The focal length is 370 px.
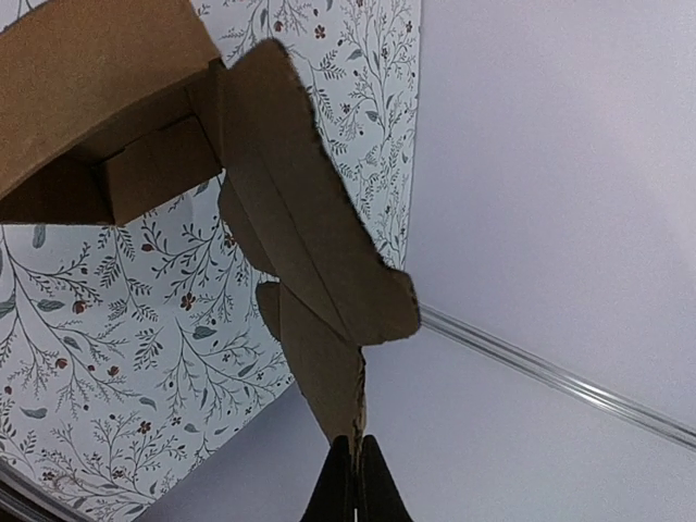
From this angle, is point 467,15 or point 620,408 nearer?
point 467,15

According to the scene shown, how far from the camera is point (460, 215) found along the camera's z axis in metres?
0.632

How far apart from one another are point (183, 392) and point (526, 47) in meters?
0.631

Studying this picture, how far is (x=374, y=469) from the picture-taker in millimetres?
72

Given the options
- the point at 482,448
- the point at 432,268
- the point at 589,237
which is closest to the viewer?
the point at 589,237

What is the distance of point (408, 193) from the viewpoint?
0.657 metres

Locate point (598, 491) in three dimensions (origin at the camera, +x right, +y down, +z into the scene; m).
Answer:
(0.419, 0.391, 0.440)

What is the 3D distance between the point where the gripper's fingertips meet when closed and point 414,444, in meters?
0.530

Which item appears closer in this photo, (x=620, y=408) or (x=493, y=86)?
(x=493, y=86)

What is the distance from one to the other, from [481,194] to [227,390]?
491 mm

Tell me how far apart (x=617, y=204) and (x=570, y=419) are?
399 millimetres

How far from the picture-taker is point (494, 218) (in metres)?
0.591

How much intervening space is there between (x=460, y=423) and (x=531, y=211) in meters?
0.375

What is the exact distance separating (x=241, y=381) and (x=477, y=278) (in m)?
0.455

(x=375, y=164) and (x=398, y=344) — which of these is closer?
(x=375, y=164)

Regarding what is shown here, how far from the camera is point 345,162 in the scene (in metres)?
0.476

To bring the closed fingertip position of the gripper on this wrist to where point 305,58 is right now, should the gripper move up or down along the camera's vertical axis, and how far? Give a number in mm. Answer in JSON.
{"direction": "up", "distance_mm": 263}

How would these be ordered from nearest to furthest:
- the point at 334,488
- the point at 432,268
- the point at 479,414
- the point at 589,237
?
the point at 334,488 < the point at 589,237 < the point at 479,414 < the point at 432,268

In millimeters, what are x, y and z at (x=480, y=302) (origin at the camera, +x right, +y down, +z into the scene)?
(256, 87, 694)

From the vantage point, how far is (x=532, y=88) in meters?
0.448

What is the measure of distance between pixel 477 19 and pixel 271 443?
0.722 metres

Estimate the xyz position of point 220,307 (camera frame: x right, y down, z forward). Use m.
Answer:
(-0.142, 0.054, 0.389)

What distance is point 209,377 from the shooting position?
0.412 m

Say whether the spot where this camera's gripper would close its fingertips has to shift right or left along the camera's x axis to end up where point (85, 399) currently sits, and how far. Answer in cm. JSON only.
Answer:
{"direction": "left", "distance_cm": 25.2}

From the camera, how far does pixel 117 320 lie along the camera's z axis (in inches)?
11.20

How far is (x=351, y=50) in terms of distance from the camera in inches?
15.67

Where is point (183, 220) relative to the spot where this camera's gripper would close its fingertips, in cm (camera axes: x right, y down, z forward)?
(-15.1, -8.7, 21.7)
